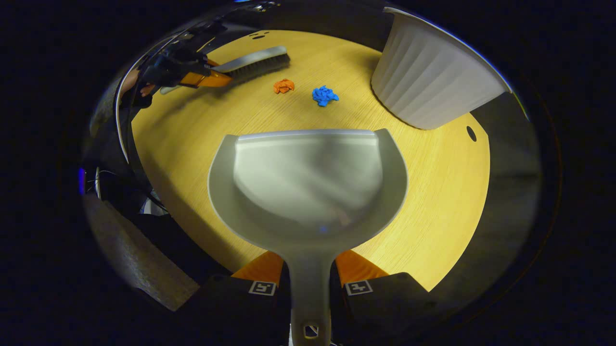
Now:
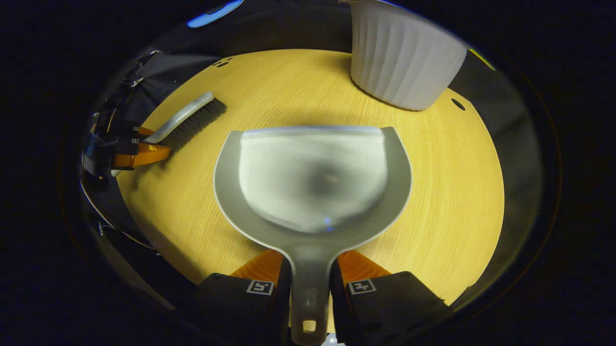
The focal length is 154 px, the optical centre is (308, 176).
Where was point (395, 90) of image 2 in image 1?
[406, 104]
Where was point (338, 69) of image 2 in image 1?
[363, 69]
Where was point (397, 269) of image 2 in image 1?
hidden
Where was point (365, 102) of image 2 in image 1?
[373, 107]
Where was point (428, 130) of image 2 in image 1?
[424, 151]
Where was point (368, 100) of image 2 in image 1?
[377, 106]
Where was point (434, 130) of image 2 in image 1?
[432, 153]
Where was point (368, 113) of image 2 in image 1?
[371, 118]
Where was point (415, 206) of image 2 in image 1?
hidden
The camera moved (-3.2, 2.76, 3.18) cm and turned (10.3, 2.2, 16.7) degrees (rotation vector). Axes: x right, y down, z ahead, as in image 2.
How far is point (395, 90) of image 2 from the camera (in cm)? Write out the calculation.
Match in image 1: (406, 104)
Lens distortion: too large to triangulate
Estimated depth ≈ 18.9 cm
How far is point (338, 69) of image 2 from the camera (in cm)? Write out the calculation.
Match in image 1: (363, 69)
Lens distortion: too large to triangulate
Estimated depth ≈ 28.6 cm
